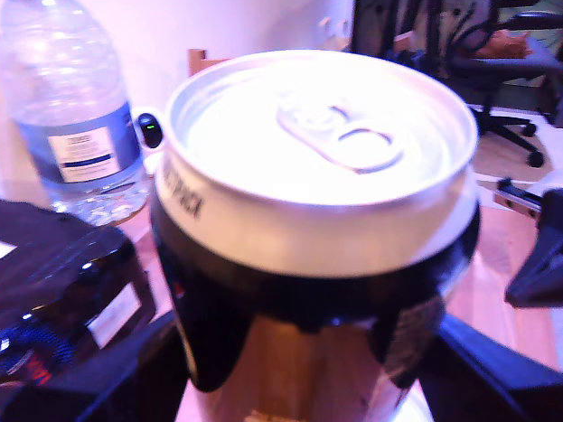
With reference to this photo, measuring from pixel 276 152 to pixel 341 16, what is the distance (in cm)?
180.9

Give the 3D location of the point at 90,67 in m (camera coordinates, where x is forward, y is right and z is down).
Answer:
(0.533, -0.244, -0.184)

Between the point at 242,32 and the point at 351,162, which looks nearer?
the point at 351,162

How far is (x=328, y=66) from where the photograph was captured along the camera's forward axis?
0.084 meters

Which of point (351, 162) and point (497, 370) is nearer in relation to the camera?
point (351, 162)

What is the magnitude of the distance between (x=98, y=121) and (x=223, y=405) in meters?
0.547

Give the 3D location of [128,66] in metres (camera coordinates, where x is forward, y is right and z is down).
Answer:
(0.790, -0.290, -0.275)

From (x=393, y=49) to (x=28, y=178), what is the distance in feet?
7.856

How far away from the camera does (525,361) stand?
0.086 m

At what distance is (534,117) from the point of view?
2.529 meters

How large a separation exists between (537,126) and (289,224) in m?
2.748

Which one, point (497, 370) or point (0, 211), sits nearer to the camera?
point (497, 370)

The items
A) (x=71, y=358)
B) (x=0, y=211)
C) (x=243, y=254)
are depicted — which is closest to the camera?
(x=243, y=254)

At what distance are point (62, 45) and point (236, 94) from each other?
1.774 ft

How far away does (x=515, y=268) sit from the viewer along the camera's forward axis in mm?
536

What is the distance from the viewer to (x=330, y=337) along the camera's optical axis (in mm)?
60

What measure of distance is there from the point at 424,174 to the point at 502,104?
9.934 feet

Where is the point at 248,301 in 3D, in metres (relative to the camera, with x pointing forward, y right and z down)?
(0.061, -0.005, 0.013)

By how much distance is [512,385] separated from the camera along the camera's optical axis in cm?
7.6

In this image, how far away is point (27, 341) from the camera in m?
0.346

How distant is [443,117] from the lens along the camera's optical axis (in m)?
0.071

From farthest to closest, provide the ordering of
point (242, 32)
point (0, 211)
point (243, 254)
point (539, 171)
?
point (539, 171), point (242, 32), point (0, 211), point (243, 254)

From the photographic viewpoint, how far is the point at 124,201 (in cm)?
64.2
